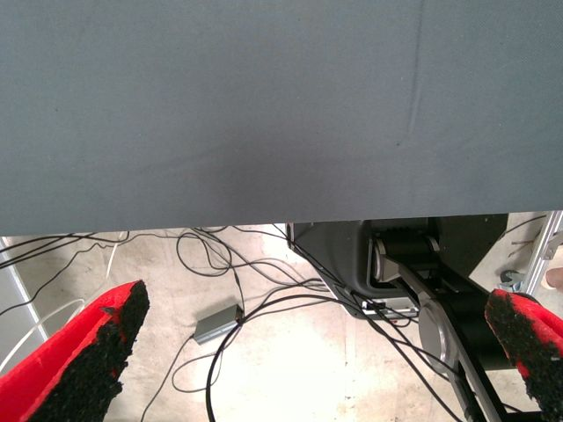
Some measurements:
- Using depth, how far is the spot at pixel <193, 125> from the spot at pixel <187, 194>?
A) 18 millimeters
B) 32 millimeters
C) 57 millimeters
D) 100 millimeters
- C
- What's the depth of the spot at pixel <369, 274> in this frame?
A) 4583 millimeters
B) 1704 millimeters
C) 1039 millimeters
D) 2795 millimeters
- C
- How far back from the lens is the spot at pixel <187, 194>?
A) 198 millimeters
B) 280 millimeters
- B
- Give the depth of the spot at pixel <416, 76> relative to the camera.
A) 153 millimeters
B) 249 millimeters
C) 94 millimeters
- B
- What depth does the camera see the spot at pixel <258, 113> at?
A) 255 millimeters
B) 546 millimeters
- A
